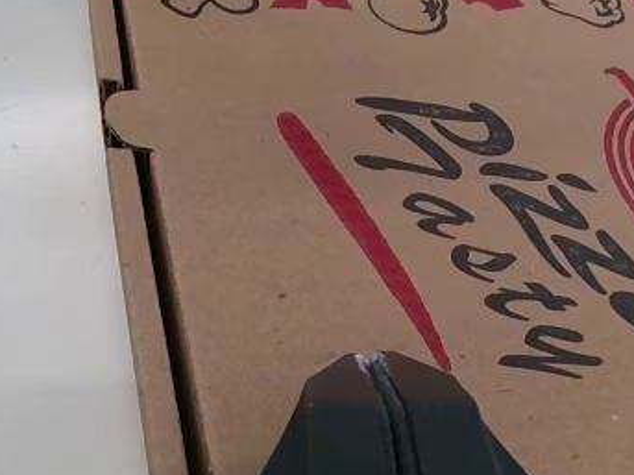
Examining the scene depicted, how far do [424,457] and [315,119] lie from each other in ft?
0.270

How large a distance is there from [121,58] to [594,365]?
10.3 cm

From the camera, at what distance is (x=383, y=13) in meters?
0.163

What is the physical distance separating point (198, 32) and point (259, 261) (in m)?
0.058

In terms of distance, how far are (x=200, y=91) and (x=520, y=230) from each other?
0.207 feet

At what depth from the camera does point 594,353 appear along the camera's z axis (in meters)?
0.113

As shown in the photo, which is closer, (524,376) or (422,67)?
(524,376)

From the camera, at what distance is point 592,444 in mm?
102

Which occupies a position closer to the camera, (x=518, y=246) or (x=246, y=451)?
(x=246, y=451)

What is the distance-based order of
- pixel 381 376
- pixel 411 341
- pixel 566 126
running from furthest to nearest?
pixel 566 126 > pixel 411 341 > pixel 381 376

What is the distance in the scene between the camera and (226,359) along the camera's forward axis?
3.91 inches

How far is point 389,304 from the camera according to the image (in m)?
0.112

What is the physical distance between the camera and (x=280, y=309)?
0.351 feet

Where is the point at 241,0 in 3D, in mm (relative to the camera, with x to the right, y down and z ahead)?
(-16, -49, 156)

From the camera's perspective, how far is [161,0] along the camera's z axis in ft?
0.498

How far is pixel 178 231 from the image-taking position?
0.113 m

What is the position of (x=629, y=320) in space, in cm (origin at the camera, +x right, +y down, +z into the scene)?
(5.2, 1.4, 11.9)

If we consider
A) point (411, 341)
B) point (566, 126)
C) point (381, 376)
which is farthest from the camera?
point (566, 126)

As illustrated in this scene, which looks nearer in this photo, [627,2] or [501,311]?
[501,311]

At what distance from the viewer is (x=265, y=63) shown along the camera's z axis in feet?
0.474

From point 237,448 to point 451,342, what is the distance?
1.48 inches

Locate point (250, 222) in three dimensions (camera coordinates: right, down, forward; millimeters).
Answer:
(-11, -2, 117)

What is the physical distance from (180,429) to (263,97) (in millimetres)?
68
